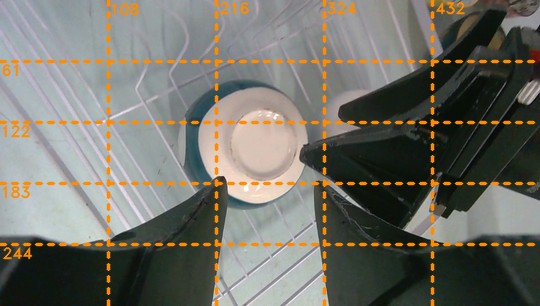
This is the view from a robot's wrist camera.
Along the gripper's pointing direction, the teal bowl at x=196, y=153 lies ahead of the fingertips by 0.047 m.
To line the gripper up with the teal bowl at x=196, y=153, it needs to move 0.053 m left.
